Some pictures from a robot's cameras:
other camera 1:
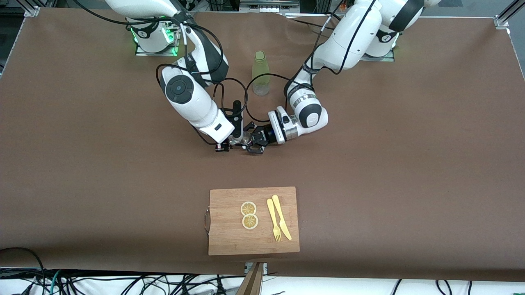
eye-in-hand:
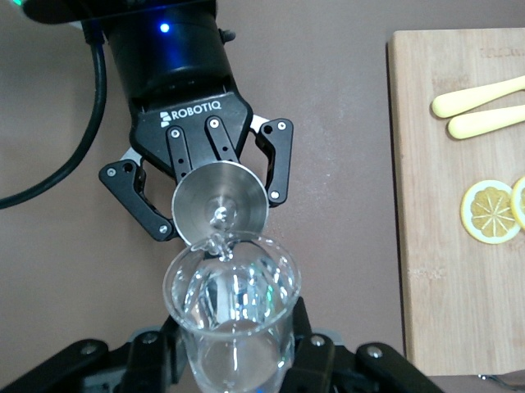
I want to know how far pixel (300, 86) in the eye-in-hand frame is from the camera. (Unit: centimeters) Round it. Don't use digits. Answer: thirty-two centimetres
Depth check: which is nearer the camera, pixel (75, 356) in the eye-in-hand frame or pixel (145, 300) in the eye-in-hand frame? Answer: pixel (75, 356) in the eye-in-hand frame
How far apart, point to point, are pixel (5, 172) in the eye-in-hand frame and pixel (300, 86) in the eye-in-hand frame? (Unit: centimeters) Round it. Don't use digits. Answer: thirty-one centimetres
